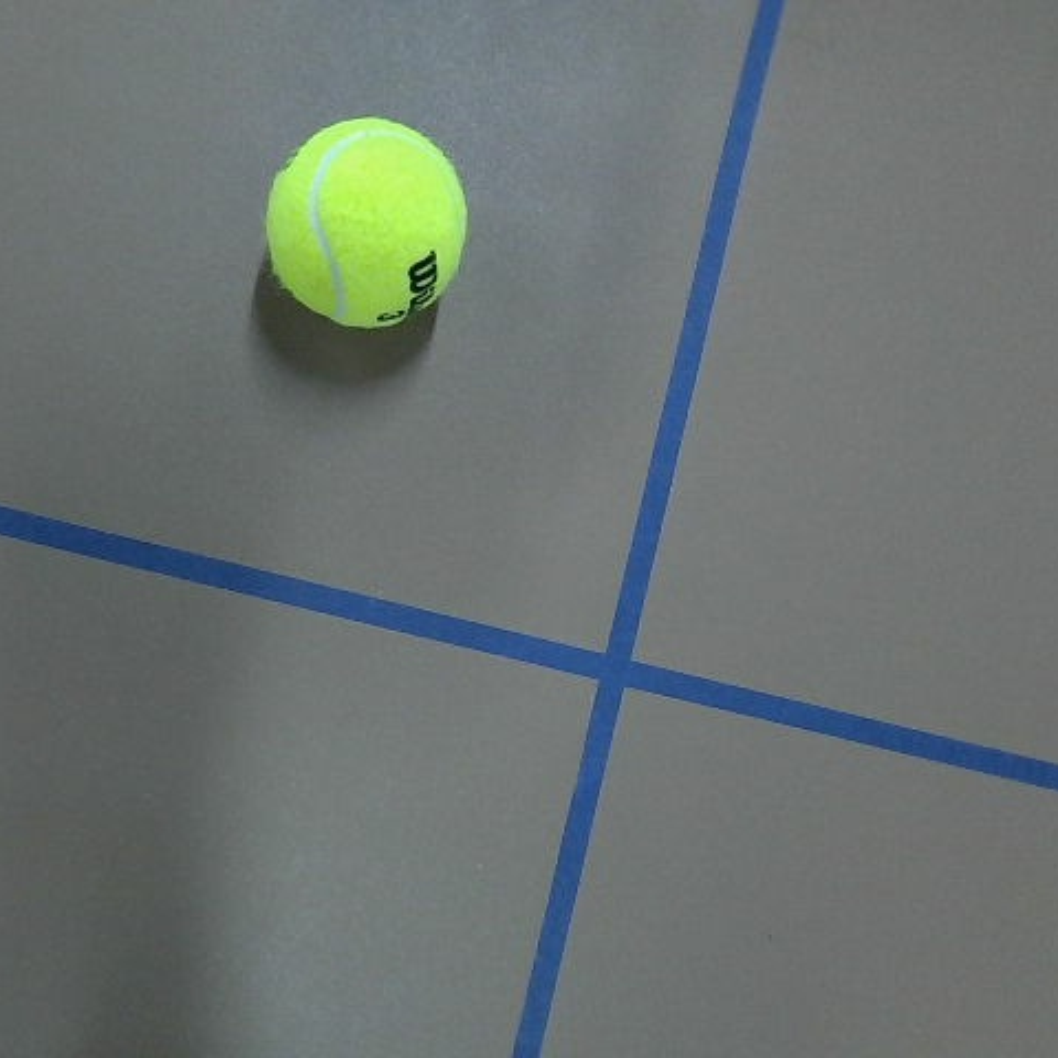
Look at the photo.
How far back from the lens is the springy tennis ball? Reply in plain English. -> The springy tennis ball appears at a camera distance of 323 millimeters.
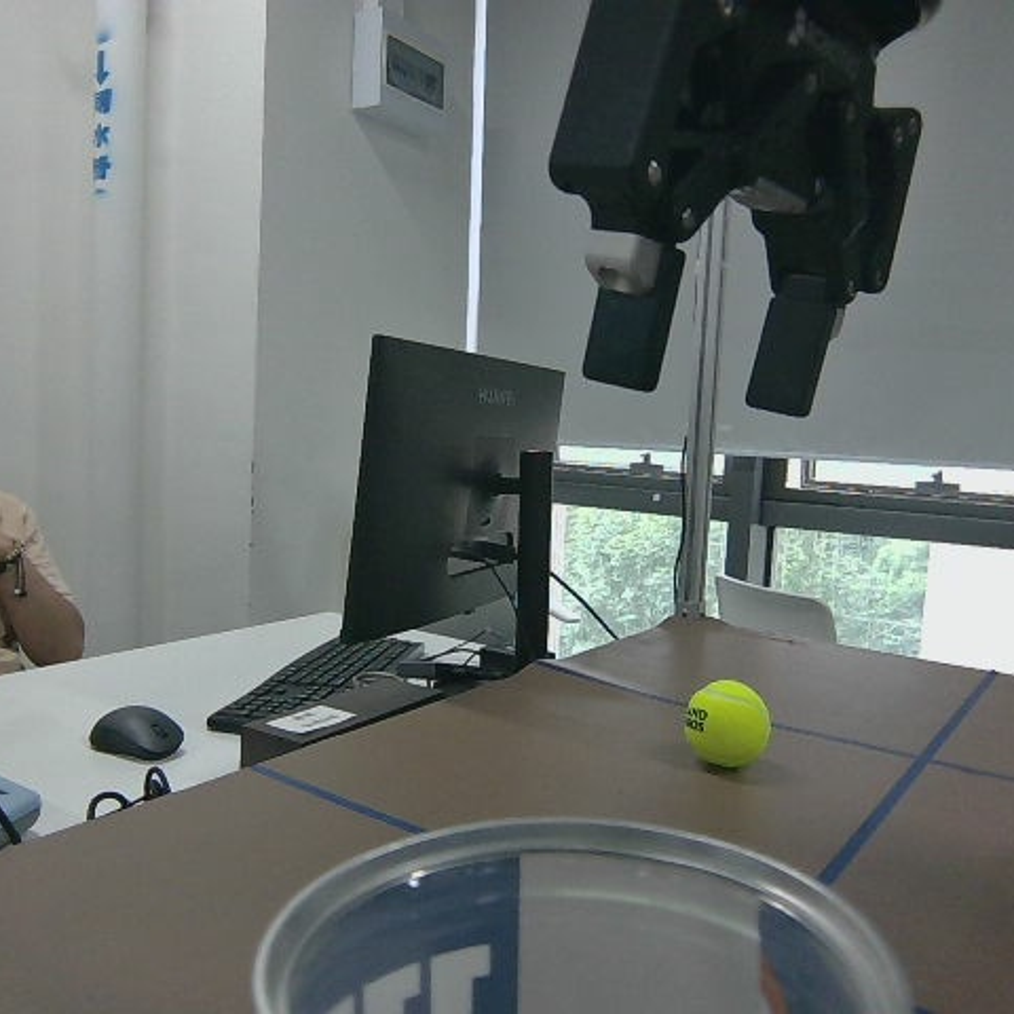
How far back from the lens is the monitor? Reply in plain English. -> The monitor appears at a camera distance of 1136 millimeters.
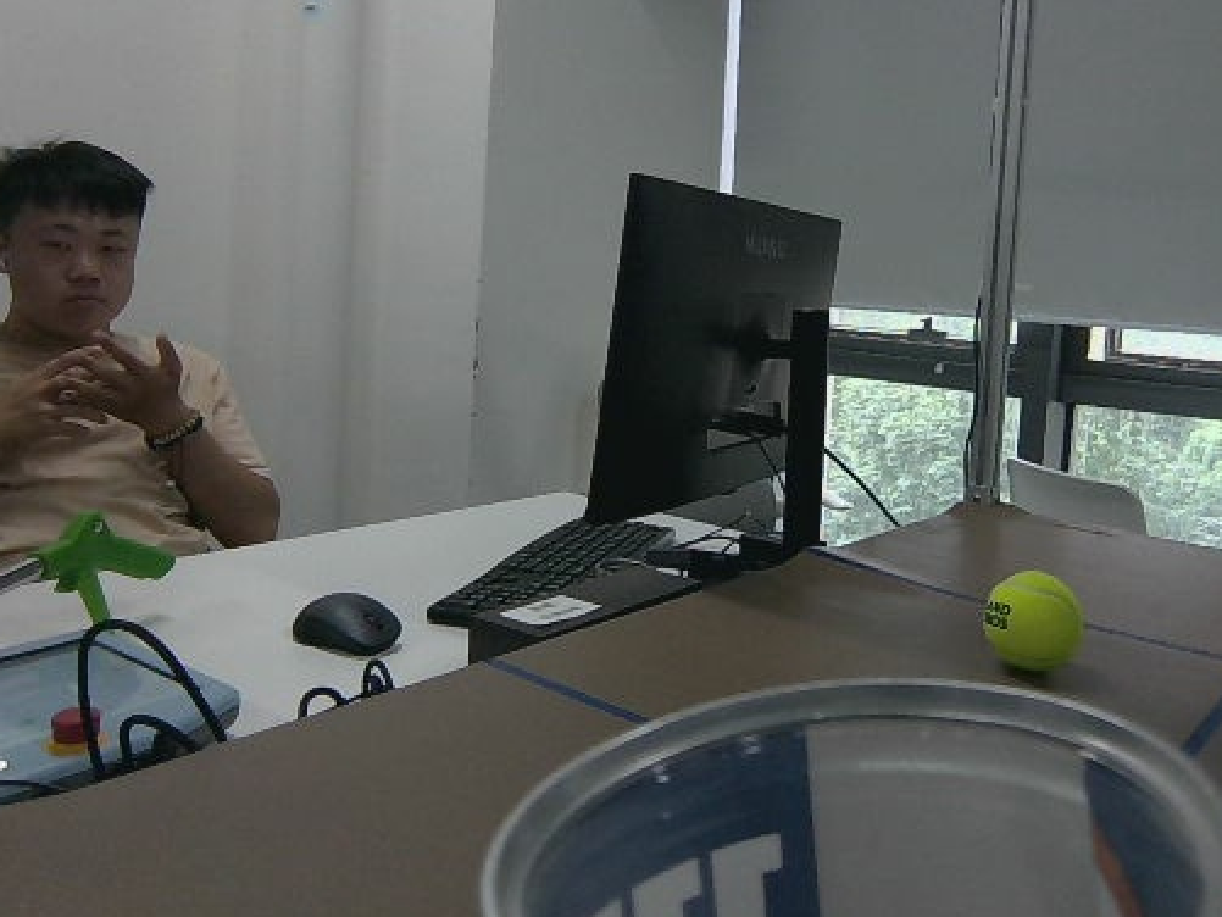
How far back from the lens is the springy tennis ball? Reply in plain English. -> The springy tennis ball appears at a camera distance of 782 millimeters.
